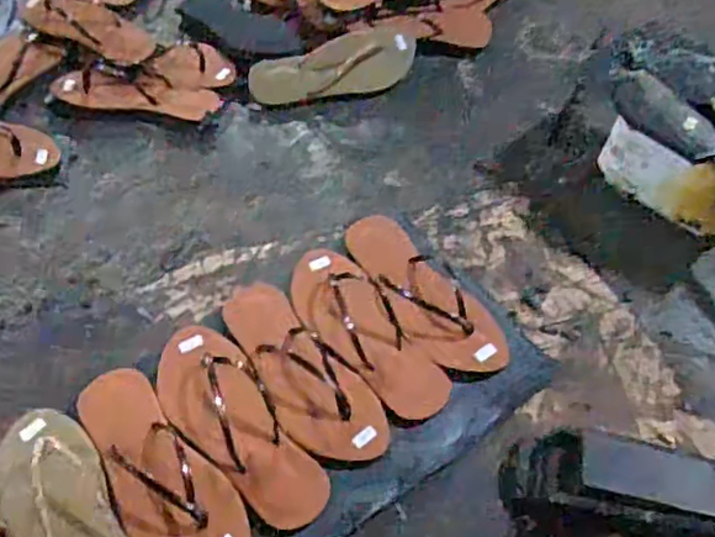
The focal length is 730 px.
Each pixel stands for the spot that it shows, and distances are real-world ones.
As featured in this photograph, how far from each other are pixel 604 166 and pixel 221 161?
49.8 cm

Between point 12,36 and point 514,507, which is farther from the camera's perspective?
point 12,36

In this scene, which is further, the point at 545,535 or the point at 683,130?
the point at 683,130

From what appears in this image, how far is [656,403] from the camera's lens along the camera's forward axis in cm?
76.3

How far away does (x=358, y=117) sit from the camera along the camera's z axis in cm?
102.0

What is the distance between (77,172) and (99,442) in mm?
397

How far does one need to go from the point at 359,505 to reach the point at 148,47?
729 mm

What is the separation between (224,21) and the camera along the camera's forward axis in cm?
112.1

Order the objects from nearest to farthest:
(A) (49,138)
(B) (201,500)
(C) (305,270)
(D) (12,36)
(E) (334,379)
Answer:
1. (B) (201,500)
2. (E) (334,379)
3. (C) (305,270)
4. (A) (49,138)
5. (D) (12,36)

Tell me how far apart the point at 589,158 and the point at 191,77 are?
563mm

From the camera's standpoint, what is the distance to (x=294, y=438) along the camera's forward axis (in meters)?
0.709

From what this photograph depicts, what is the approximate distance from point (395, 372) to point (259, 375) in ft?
0.452

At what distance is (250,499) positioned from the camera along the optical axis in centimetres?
66.9

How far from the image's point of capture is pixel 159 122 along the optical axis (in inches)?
39.89

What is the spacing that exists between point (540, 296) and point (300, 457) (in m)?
0.332

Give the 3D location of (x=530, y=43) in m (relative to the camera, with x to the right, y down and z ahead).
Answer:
(0.246, -0.319, 1.036)

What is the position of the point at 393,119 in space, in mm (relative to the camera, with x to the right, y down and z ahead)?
(51, -208, 1020)

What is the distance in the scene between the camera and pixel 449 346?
0.776 m

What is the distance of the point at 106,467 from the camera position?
67.5cm

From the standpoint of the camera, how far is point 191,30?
1100 mm

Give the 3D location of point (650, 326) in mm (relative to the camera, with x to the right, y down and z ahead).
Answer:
(324, 64, 813)

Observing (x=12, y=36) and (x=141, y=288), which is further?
(x=12, y=36)

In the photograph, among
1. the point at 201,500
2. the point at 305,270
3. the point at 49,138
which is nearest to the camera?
the point at 201,500
